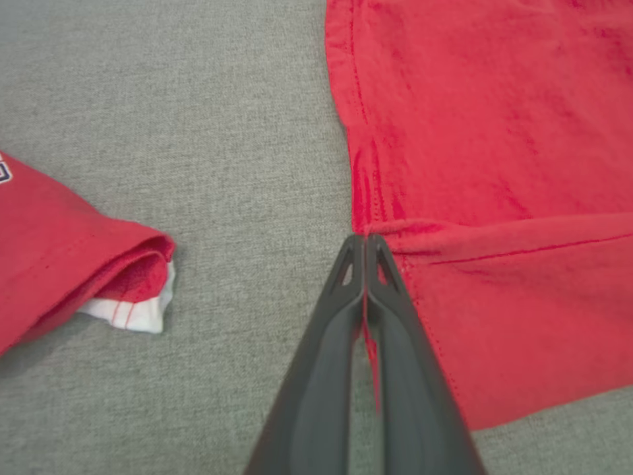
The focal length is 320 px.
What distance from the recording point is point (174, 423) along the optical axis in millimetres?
118

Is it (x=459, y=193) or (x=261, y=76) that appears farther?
(x=261, y=76)

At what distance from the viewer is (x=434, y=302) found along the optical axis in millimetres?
123

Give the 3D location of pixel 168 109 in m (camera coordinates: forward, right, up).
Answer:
(0.169, -0.075, 0.065)

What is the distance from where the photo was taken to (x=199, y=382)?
4.79 inches

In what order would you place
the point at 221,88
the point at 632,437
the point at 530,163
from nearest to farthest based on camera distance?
the point at 632,437 < the point at 530,163 < the point at 221,88

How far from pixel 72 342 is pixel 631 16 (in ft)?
1.090

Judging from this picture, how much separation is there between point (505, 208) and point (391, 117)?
7.1 cm

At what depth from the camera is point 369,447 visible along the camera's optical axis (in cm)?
11.1

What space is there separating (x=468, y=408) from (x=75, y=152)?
0.205 m

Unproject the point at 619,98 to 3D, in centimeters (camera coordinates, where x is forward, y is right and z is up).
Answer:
(15.2, 16.7, 7.7)

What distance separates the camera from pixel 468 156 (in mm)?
146

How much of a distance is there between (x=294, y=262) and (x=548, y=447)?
118 millimetres

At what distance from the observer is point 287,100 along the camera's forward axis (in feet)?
0.546

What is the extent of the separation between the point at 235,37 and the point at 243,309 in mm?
159

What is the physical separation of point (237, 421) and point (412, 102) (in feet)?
0.526

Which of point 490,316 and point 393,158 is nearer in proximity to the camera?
point 490,316

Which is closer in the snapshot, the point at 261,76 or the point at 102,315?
the point at 102,315

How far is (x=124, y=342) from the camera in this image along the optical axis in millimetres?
128

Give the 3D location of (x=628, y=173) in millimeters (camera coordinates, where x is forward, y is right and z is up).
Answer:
(135, 152, 31)

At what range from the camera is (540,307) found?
0.393ft

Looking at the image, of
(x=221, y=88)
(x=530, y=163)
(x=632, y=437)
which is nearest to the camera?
(x=632, y=437)

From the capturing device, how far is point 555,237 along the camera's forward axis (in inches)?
4.81
